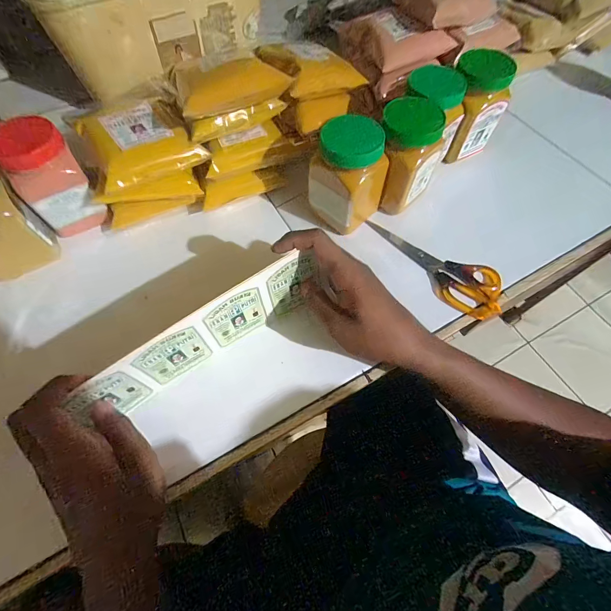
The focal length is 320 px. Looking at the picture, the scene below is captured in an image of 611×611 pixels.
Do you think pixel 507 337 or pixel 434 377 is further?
pixel 507 337

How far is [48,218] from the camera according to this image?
34.9 cm

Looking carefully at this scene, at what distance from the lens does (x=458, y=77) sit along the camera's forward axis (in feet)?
1.163

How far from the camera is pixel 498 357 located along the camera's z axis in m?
1.199

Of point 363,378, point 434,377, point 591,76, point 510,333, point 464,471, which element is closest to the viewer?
point 434,377

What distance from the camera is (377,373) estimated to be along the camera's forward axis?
12.45 inches

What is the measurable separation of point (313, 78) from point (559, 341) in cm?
128.4

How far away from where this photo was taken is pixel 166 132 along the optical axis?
34.1 cm

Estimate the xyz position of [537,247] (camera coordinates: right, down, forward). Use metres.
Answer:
(0.489, -0.123, 0.685)

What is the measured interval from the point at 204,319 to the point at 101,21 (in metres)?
0.386

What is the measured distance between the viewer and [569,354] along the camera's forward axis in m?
1.170

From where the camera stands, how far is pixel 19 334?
13.01 inches

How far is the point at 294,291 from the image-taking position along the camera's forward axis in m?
0.321

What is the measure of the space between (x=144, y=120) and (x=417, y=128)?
0.286 m

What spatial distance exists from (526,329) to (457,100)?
107.8 centimetres

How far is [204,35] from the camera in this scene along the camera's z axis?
44.0 centimetres

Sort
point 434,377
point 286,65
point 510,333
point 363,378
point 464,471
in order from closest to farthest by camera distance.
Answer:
1. point 434,377
2. point 363,378
3. point 286,65
4. point 464,471
5. point 510,333

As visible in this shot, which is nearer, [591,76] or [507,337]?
[591,76]

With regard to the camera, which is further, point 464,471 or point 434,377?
point 464,471

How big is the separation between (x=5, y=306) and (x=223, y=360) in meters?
0.322

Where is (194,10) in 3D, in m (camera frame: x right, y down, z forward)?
(-0.141, -0.375, 0.413)

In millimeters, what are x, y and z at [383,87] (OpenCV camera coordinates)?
(105, -296, 441)

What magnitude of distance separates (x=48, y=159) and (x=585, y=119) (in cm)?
77.9
